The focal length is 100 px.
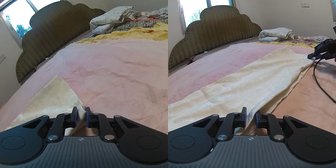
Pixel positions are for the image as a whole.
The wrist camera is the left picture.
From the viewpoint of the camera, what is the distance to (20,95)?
52.0cm

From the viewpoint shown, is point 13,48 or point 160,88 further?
point 13,48

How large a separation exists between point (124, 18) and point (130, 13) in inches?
3.35

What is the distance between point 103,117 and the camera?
0.089 m

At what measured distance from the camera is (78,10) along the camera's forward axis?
140.2 centimetres

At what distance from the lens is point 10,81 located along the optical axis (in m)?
1.350

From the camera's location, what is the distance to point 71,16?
1396 millimetres

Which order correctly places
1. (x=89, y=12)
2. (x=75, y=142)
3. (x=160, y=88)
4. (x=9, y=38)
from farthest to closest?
(x=89, y=12), (x=9, y=38), (x=160, y=88), (x=75, y=142)

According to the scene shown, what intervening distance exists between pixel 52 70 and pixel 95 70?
291 millimetres

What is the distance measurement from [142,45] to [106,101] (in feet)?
0.689

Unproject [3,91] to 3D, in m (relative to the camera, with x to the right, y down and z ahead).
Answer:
(-1.482, 0.118, 1.325)

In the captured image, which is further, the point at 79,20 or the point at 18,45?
the point at 79,20

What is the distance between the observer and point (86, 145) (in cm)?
5.0

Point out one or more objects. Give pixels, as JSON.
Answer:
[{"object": "pants", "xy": [56, 100]}]

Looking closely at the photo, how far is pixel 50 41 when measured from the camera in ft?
4.641

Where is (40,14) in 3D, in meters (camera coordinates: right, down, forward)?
(-0.721, -1.172, 1.189)

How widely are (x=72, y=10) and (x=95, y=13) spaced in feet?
1.511

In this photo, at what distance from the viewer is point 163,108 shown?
0.098 meters
